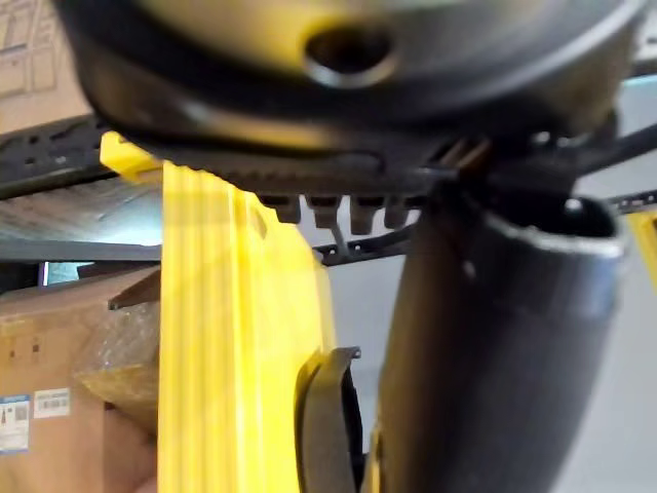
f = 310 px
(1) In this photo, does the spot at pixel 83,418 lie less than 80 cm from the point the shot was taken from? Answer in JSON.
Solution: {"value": true}
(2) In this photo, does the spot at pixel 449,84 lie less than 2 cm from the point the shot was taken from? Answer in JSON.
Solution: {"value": false}
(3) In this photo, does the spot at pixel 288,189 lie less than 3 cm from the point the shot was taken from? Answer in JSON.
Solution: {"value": false}
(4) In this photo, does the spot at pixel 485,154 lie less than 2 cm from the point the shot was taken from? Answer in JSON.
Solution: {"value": false}
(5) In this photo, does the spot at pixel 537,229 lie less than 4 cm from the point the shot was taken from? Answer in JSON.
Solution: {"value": false}
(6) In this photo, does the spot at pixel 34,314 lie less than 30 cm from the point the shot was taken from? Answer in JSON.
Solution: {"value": false}
